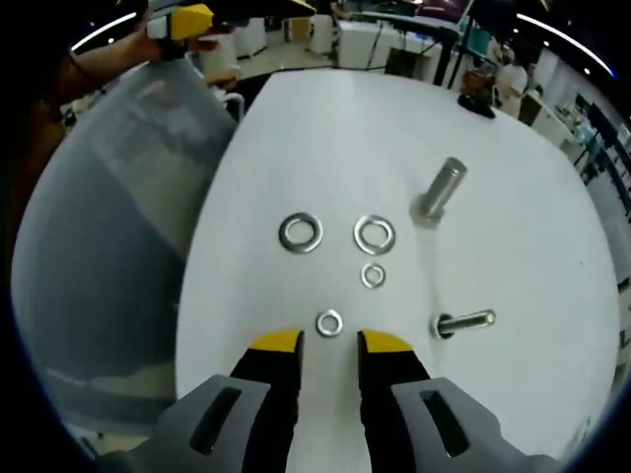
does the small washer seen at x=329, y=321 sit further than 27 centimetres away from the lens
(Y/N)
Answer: N
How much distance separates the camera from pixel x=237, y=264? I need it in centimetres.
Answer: Its depth is about 16 centimetres.
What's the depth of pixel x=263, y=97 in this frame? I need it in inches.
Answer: The depth is 11 inches.
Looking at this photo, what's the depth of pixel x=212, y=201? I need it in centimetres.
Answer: Close to 19 centimetres.
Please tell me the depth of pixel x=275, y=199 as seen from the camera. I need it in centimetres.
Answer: It's roughly 18 centimetres from the lens.
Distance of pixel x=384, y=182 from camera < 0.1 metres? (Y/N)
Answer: N
